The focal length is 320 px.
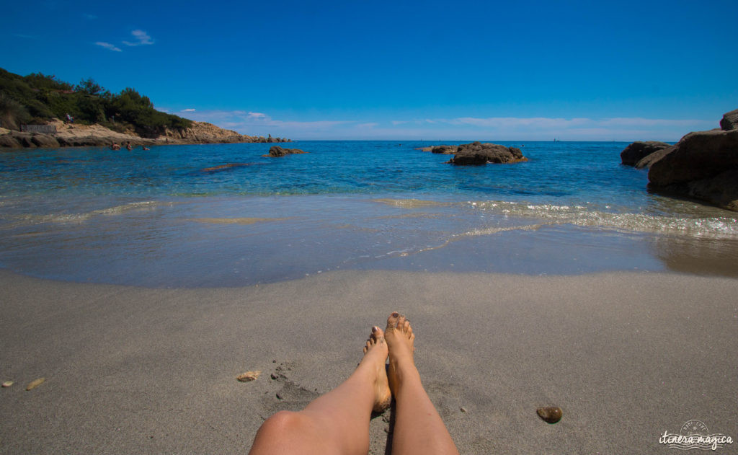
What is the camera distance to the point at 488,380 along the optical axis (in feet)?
6.47

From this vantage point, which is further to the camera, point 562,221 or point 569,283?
point 562,221

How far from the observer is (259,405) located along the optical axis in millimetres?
1770

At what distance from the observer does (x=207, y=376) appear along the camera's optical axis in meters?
1.97

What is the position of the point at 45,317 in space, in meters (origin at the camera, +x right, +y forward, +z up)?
(-2.66, 2.64, -0.74)

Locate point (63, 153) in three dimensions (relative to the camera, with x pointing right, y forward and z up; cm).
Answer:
(-2548, 2683, 620)

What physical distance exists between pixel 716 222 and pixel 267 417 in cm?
849

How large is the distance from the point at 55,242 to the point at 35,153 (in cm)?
3138

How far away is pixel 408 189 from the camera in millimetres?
11555

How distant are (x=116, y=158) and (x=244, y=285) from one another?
26728 millimetres

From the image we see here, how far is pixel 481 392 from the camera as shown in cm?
188

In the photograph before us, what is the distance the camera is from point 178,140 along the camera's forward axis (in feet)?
222

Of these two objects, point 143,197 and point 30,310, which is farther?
point 143,197

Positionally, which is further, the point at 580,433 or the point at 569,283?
the point at 569,283

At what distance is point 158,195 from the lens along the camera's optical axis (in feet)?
31.4

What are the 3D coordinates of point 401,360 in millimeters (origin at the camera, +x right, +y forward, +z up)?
(218, 2133, -880)

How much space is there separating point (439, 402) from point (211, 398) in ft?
4.23

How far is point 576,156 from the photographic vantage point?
34719 mm

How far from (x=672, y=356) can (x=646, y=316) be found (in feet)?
1.99

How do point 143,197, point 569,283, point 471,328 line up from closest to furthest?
point 471,328
point 569,283
point 143,197

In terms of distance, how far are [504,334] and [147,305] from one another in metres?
3.03

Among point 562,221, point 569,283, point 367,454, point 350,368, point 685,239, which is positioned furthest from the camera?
point 562,221

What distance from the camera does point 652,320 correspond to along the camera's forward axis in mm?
2641
